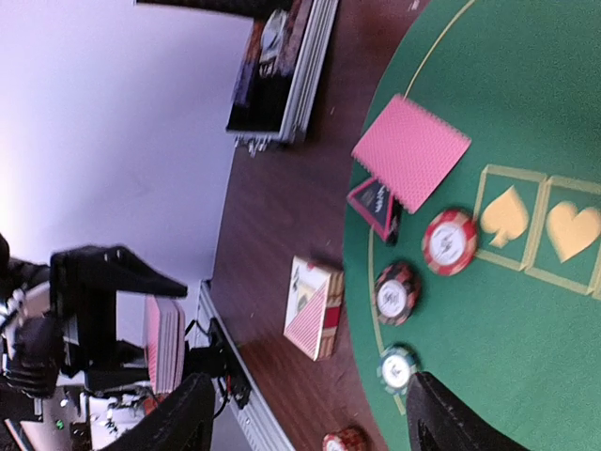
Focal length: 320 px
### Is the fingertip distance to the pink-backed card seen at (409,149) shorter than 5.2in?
No

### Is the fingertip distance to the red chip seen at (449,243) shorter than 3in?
No

